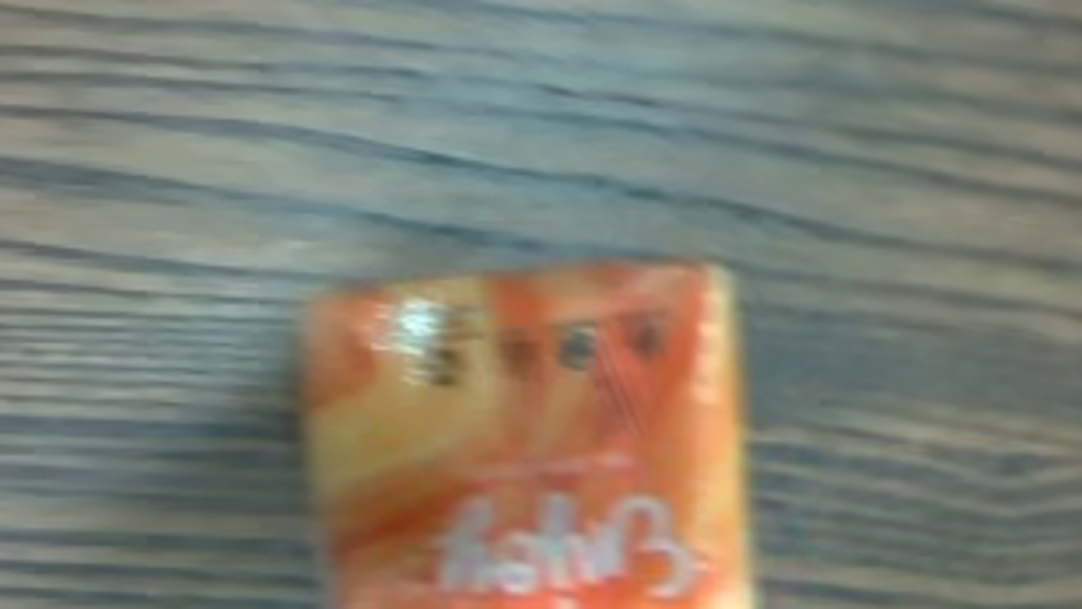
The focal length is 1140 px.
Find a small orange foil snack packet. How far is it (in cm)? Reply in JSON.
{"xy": [519, 397], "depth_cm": 13.5}
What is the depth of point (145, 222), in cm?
15.4
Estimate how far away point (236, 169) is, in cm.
15.5
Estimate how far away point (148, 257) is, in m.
0.154
